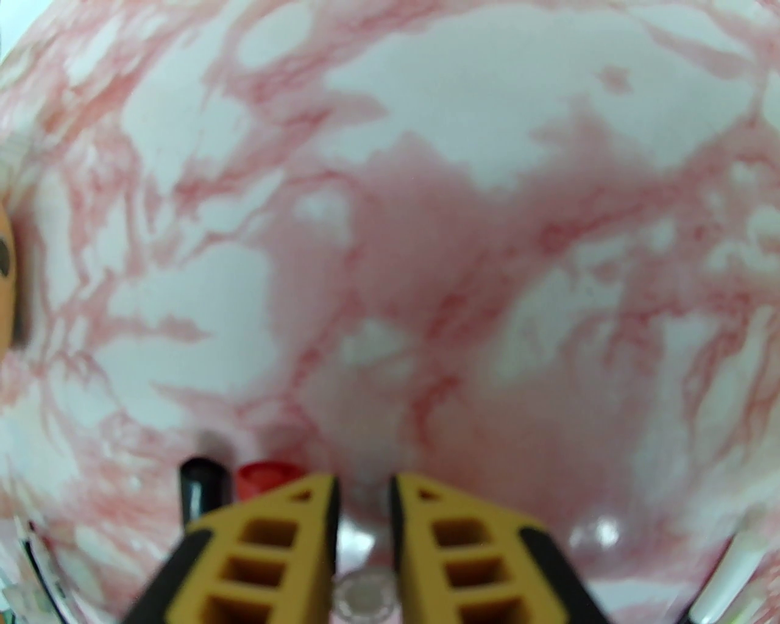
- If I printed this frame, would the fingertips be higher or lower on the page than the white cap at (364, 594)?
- Higher
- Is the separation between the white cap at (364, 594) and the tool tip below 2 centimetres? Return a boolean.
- False
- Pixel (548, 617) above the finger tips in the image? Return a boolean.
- False
